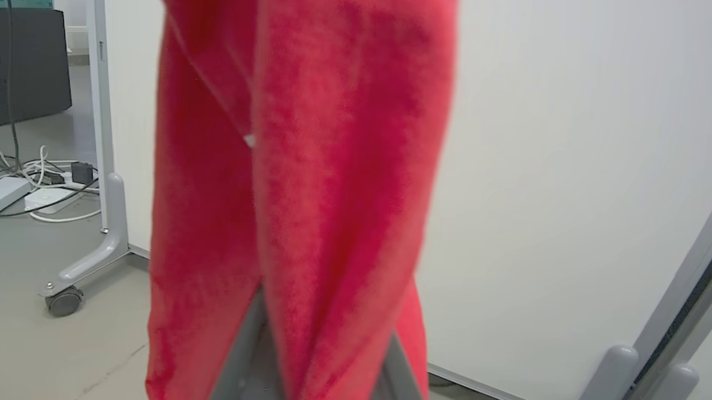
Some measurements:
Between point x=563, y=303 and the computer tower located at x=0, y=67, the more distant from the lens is the computer tower located at x=0, y=67.
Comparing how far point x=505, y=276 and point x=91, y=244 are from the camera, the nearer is point x=505, y=276.
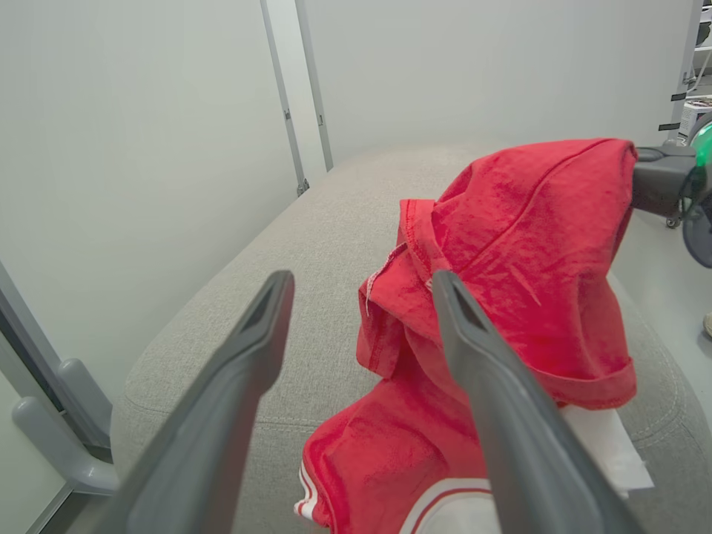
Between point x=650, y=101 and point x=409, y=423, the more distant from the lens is point x=650, y=101.
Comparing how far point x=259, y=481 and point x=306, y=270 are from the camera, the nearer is point x=259, y=481.
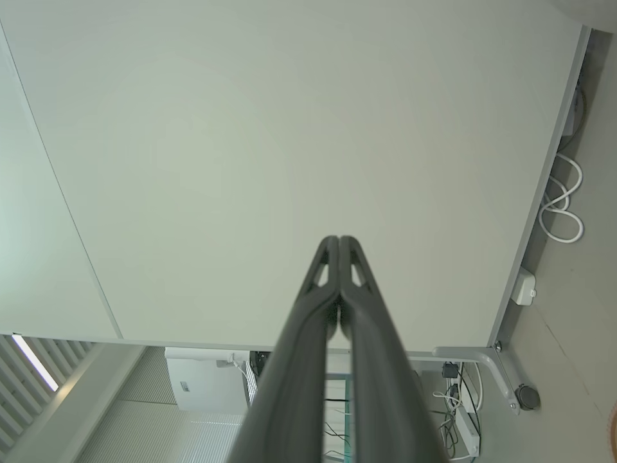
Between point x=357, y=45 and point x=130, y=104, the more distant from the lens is point x=130, y=104.
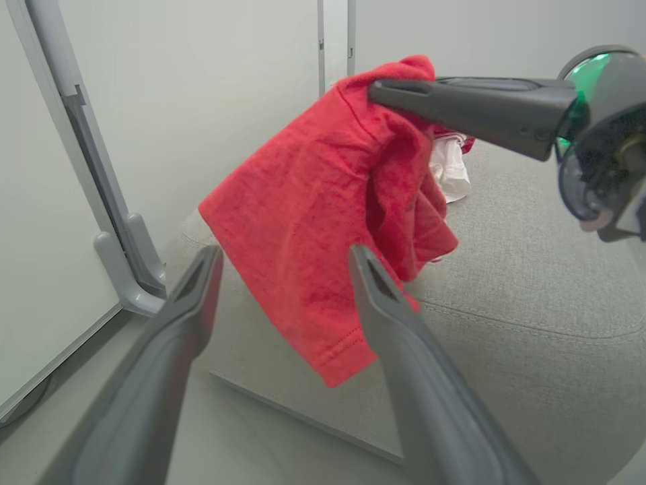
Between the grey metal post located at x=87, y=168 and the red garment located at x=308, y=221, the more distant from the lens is the grey metal post.
